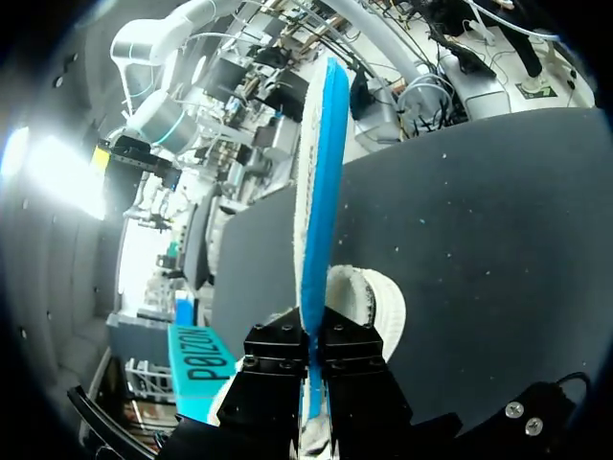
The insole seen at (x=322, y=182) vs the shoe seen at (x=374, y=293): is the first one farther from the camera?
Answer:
No
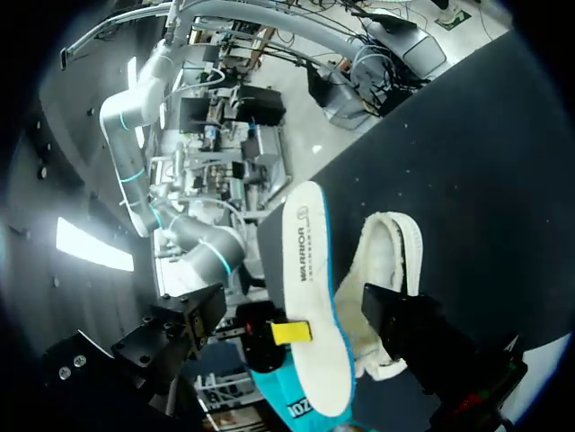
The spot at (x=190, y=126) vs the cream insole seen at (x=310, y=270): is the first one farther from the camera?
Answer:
Yes
